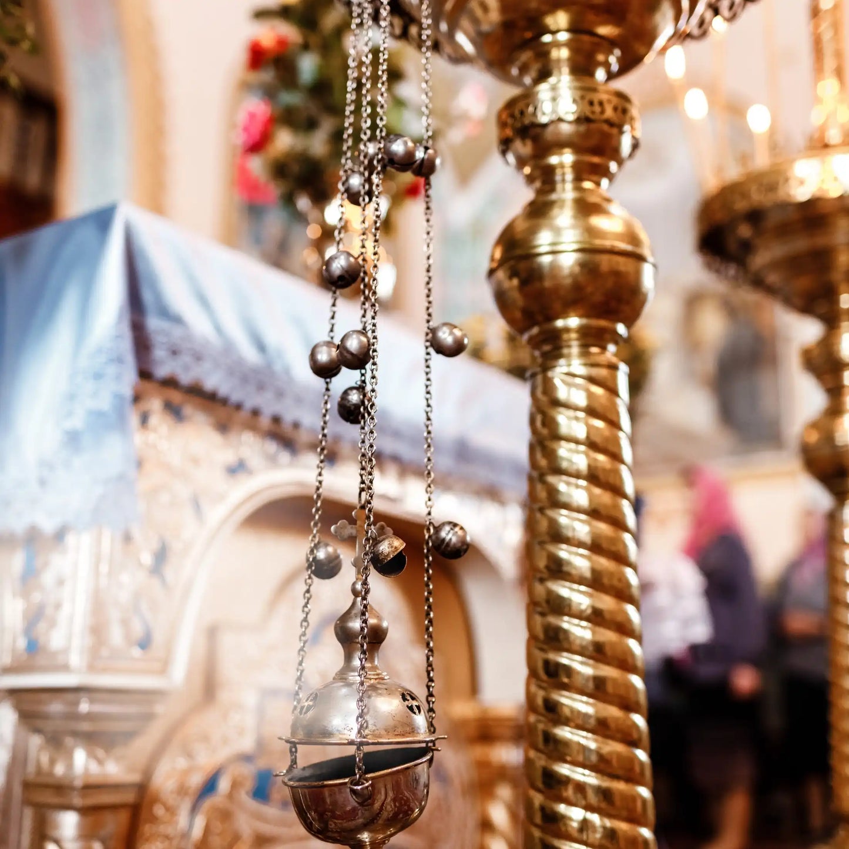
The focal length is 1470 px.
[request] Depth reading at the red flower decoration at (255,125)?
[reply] 2.69 metres
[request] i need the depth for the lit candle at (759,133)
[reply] 2.76 metres
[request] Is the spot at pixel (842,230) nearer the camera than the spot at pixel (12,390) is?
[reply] no
